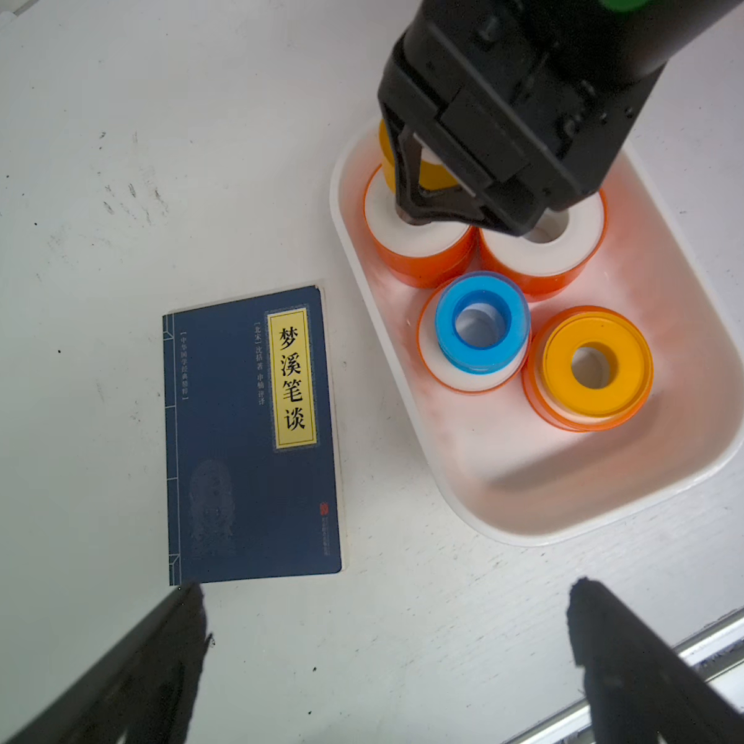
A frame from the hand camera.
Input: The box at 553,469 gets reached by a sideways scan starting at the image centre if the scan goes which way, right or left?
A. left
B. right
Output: B
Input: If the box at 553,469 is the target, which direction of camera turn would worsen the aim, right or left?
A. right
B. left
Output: B
